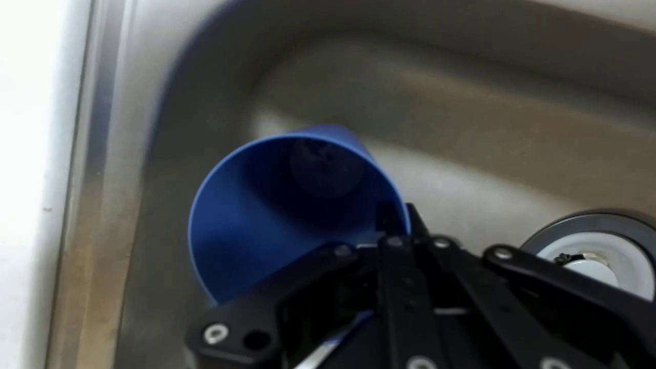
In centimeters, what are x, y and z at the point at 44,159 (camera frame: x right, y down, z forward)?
(-12.8, -1.2, 16.8)

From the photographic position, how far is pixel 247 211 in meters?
0.20

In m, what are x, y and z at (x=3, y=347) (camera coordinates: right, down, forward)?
(-0.164, 0.081, 0.189)

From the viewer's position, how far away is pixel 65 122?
0.17 metres

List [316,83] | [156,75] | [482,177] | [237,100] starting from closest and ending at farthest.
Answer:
[156,75], [237,100], [316,83], [482,177]

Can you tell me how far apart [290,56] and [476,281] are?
0.878 feet

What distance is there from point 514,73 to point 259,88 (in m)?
0.21

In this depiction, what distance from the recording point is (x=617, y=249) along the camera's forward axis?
39.6cm

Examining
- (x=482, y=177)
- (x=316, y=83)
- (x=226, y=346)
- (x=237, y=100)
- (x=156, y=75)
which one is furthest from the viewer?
(x=482, y=177)

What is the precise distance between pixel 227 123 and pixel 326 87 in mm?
95

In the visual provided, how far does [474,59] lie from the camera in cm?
30.4

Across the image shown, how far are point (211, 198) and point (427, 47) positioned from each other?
0.757ft

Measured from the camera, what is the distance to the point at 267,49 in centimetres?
28.7

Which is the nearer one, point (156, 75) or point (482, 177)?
point (156, 75)

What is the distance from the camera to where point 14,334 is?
18.8 cm

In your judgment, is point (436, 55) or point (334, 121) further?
point (334, 121)

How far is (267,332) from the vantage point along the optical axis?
8.8 centimetres

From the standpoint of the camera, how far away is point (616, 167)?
1.155ft

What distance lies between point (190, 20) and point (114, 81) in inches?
1.77

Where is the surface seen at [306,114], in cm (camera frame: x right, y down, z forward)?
(-2.2, -6.6, 34.4)

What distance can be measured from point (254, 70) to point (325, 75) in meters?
0.07

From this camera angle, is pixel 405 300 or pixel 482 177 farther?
pixel 482 177

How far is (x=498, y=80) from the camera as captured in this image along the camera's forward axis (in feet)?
1.05
